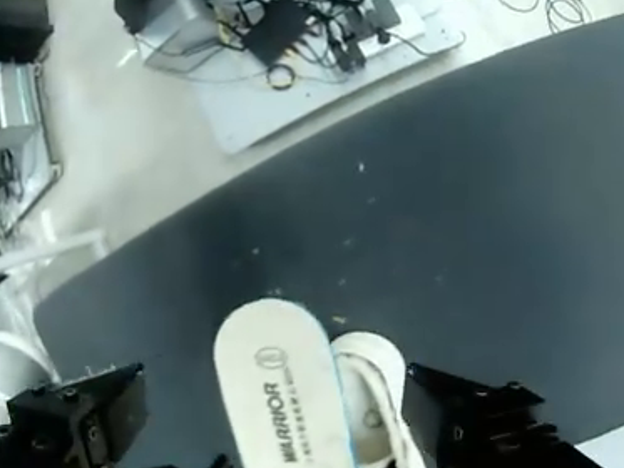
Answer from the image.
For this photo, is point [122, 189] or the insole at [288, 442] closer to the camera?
The insole at [288, 442].
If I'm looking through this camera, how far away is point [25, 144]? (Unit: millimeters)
Around 1414 millimeters.
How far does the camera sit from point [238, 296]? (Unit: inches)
Around 13.5 inches.
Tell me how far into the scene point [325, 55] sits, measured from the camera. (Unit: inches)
Around 34.7 inches.
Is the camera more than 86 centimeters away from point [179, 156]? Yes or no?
Yes.
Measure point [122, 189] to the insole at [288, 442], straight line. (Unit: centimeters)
Around 138.9 centimeters.
